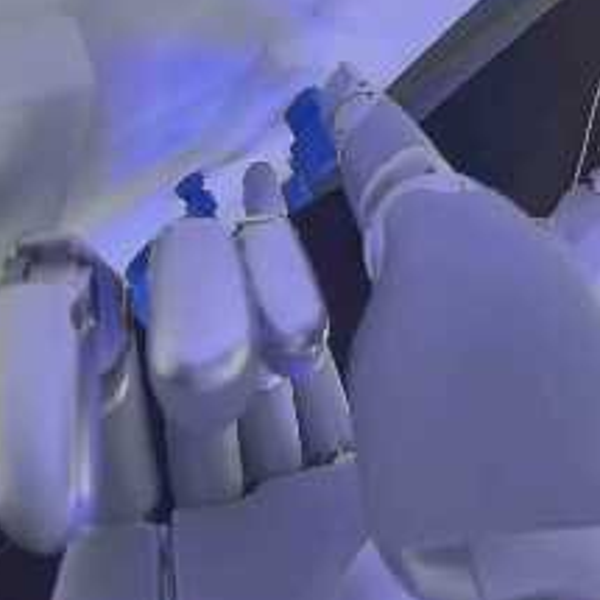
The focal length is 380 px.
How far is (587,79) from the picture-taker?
45.9 centimetres

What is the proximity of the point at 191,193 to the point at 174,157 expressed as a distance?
26 mm

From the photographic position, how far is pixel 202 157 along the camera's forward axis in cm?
15.7

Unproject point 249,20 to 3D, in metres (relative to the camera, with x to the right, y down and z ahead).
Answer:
(-0.016, -0.063, 0.096)

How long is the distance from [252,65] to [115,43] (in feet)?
0.187

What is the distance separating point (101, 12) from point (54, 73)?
0.048 ft

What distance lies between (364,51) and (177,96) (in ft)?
0.310

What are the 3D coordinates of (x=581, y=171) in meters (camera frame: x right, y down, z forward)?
(0.486, -0.170, 0.515)

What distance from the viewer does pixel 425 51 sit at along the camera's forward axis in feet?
0.762

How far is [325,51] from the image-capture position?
0.436 feet

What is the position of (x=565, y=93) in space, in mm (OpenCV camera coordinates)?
(441, -273, 486)

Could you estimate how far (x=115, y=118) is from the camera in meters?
0.093

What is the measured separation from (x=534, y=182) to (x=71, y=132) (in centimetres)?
68.0

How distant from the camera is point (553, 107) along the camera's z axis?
0.502m

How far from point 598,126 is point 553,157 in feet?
0.307

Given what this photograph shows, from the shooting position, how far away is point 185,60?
0.306 feet

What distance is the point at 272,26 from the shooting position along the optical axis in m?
0.105

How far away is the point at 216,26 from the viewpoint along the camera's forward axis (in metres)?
0.089
